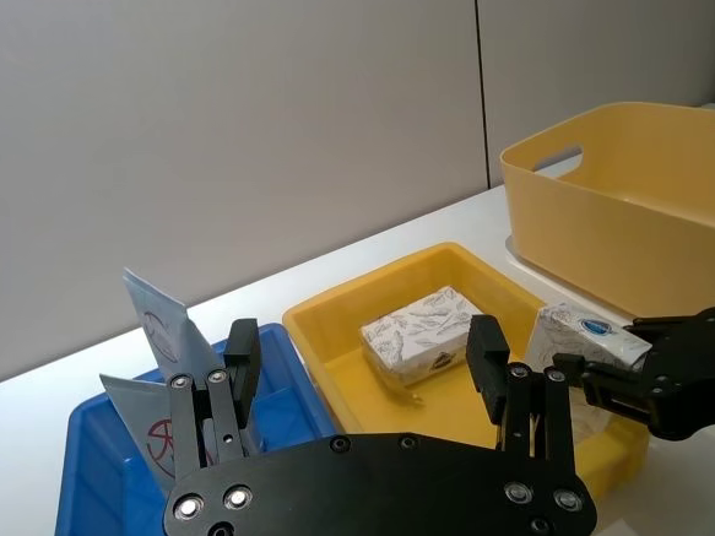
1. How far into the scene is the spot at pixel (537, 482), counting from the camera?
Its depth is about 11.1cm.
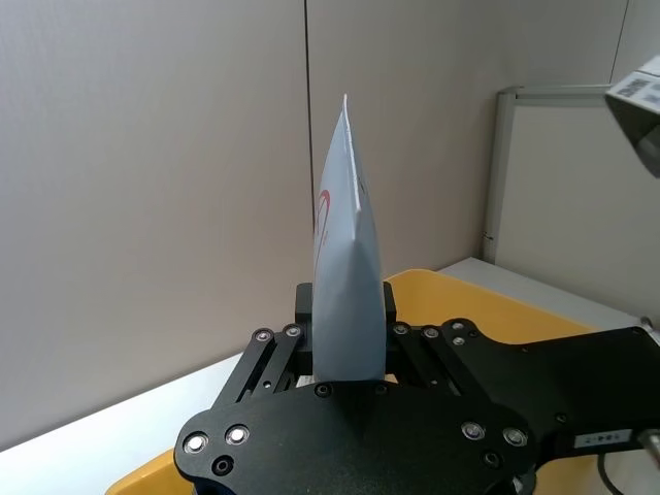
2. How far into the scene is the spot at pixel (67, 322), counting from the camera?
Its depth is about 44.5cm.
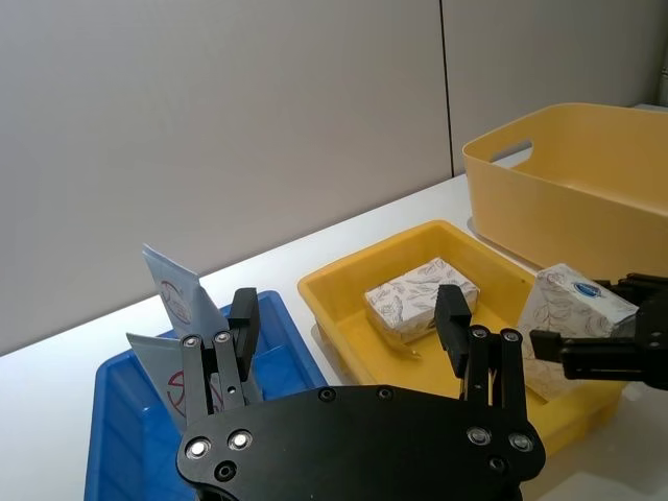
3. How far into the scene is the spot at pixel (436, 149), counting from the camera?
Its depth is about 68.7cm.
